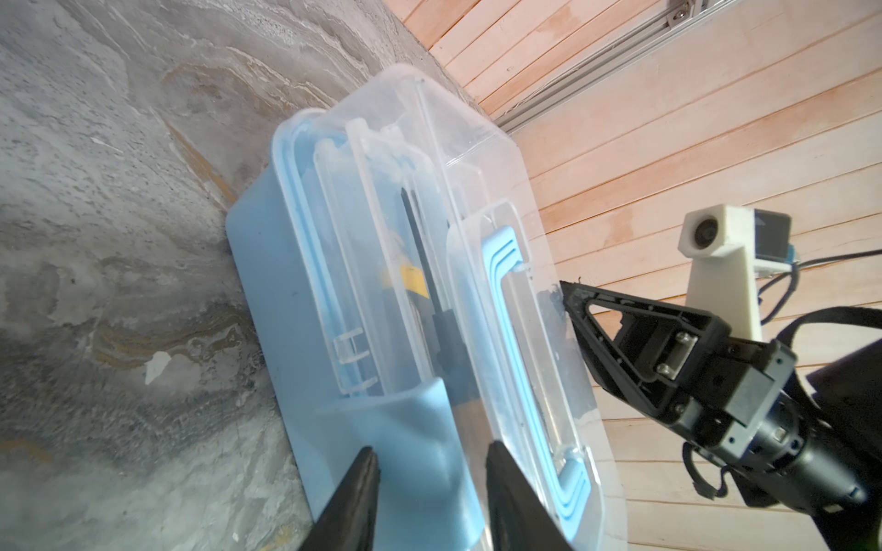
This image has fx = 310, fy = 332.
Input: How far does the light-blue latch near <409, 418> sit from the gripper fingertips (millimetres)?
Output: 16 mm
